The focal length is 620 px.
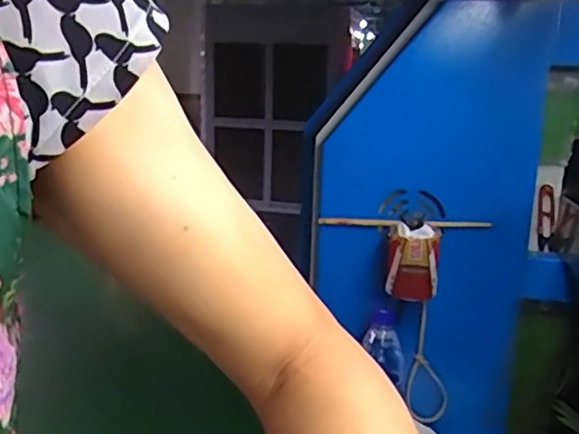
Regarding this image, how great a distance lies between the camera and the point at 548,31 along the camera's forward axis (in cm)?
79.2

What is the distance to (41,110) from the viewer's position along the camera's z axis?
218 millimetres

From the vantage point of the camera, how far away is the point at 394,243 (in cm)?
79.2

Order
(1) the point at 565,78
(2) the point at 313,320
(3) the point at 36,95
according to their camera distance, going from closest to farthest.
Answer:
1. (3) the point at 36,95
2. (2) the point at 313,320
3. (1) the point at 565,78

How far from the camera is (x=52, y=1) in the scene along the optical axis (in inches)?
8.42

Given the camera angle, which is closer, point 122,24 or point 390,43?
point 122,24

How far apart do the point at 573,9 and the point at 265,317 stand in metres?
0.676

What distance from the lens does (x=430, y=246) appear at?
0.773 m

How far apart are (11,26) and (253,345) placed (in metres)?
0.182

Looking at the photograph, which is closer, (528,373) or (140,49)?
(140,49)

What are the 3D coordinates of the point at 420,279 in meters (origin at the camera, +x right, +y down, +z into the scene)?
(0.165, 0.079, 0.781)

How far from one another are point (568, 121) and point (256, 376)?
0.642 meters

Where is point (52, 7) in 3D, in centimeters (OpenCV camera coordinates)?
(-8.2, -7.2, 21.4)

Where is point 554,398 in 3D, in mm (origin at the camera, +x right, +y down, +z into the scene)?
(399, 273, 933)

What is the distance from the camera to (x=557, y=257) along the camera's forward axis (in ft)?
2.711

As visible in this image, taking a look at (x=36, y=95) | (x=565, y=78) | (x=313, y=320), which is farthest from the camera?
(x=565, y=78)

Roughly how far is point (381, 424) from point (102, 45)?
206 millimetres

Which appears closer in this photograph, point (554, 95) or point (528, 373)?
point (554, 95)

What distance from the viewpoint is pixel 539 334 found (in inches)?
34.88

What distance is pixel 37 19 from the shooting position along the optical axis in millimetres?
211

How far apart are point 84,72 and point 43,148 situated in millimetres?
32

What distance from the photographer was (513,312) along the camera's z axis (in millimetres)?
884

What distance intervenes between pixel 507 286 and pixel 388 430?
0.646 metres
